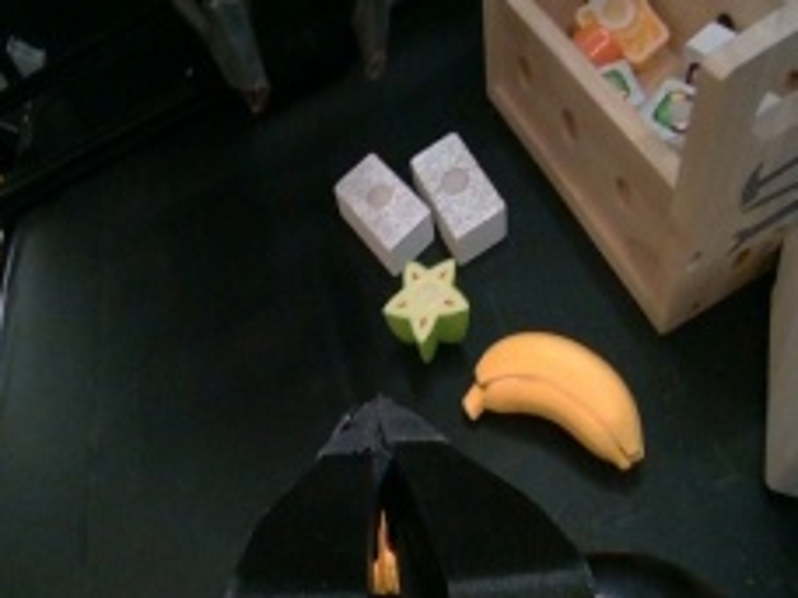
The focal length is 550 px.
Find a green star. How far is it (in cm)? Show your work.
Position in the image: (432, 302)
Edge pixels: (383, 316), (466, 308)
Size in pixels = sqrt((466 - 383)**2 + (316 - 308)**2) = 83 px
True size ~ 4.9 cm
Depth = focal length * true size / size in pixels = 550 * 4.9 / 83 = 32.5 cm
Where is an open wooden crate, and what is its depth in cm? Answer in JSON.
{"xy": [656, 92], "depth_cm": 33.9}
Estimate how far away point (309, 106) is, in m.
0.491
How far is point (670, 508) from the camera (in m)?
0.267
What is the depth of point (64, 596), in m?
0.338
